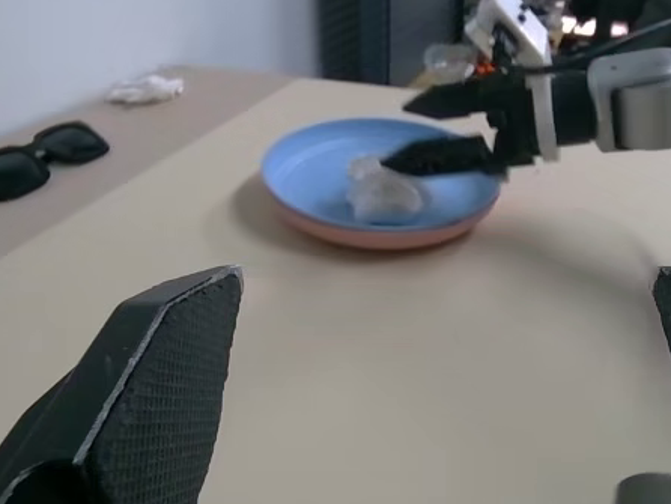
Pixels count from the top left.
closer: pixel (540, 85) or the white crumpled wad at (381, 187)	Pixel (540, 85).
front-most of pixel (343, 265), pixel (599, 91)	Pixel (599, 91).
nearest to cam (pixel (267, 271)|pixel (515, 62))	Pixel (515, 62).
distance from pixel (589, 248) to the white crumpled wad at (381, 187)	155 mm.
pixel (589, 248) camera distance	407 mm.
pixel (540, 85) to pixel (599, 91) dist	37 mm.
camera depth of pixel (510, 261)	399 mm.
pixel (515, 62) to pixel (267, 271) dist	206 mm.
